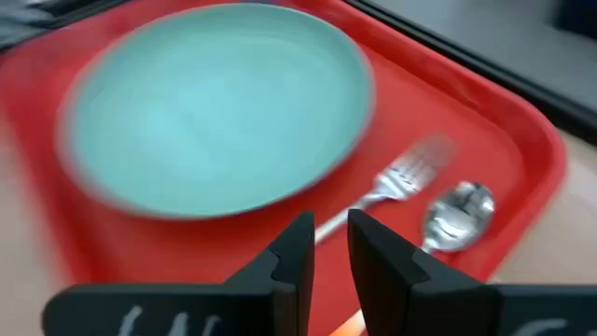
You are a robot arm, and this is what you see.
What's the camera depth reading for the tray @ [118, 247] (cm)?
20.3 cm.

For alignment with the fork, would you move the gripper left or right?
Right.

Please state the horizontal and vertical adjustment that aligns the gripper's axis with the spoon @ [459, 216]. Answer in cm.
Right by 9.2 cm, then down by 4.0 cm.

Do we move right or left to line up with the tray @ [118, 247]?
Left.

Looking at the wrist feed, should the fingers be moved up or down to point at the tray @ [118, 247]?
Down.

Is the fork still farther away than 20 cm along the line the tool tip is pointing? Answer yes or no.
No.

